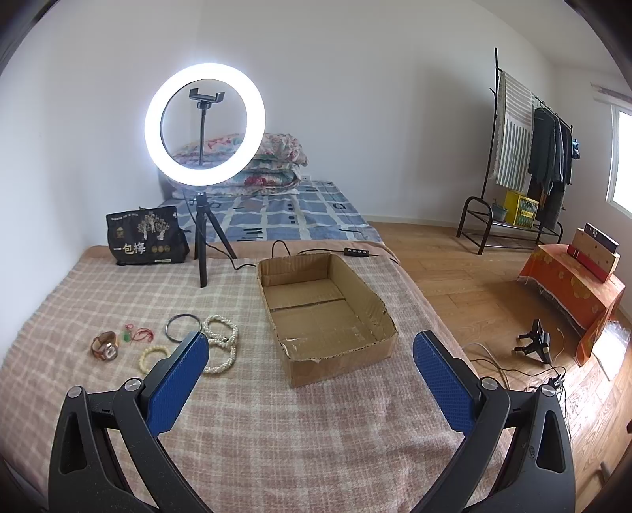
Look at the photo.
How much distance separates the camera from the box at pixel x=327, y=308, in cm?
45 centimeters
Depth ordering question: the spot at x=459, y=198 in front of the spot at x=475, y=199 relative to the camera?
no
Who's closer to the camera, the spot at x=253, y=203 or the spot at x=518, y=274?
the spot at x=253, y=203
